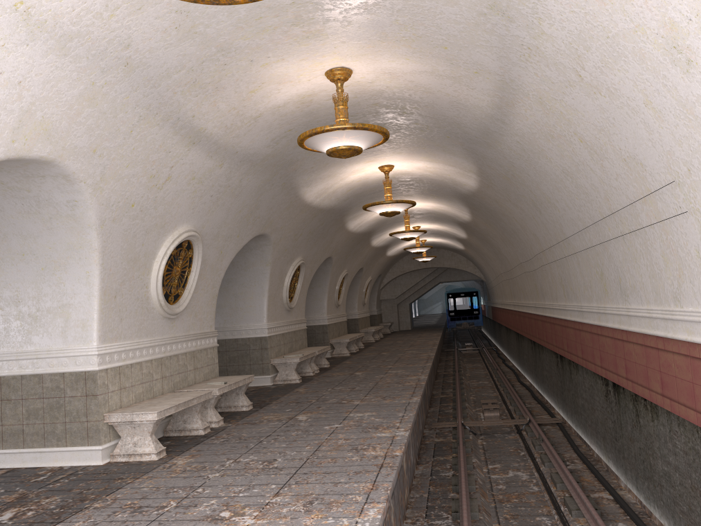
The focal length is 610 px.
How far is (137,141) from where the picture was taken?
6.01 meters

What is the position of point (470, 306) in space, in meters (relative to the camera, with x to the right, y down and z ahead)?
(7.36, 2.67, 37.60)

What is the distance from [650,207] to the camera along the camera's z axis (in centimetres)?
514

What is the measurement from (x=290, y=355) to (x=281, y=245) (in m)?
2.31

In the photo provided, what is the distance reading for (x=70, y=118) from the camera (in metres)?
5.04

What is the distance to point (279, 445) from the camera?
6693 millimetres

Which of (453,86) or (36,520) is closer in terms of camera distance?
(36,520)

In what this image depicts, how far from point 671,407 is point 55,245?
20.2 ft

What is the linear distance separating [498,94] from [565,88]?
4.12 feet

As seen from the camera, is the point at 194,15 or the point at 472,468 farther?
the point at 472,468

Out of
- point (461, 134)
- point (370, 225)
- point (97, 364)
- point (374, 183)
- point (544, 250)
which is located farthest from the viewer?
point (370, 225)

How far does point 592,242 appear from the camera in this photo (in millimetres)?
7417

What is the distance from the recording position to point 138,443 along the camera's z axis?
21.3 feet

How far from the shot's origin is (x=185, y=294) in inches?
333

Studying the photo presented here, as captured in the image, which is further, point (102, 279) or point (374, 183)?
point (374, 183)

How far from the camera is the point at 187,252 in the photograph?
8.31 metres

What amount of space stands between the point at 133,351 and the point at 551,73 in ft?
17.7

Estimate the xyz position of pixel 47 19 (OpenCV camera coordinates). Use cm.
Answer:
(-204, -164, 414)

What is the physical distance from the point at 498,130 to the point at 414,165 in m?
4.02

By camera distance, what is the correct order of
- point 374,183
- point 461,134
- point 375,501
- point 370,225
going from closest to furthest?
point 375,501 → point 461,134 → point 374,183 → point 370,225

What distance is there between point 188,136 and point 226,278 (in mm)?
6002

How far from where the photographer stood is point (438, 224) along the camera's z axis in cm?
2010

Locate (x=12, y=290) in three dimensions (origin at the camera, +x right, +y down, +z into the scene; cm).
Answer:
(-365, 30, 663)
